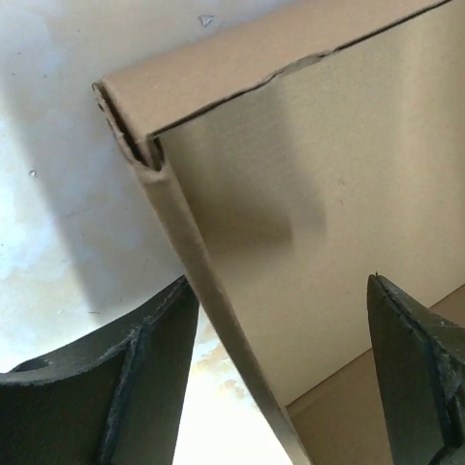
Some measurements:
How much farther forward along the approach axis is the box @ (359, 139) than the fingertips, in cm? -> ~4.5 cm
State whether the box appears left or right of the gripper. -> Right
